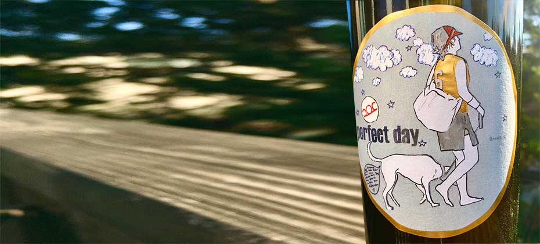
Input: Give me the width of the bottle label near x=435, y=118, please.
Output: 6.9 cm.
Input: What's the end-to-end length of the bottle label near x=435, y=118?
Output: 10.0 cm.
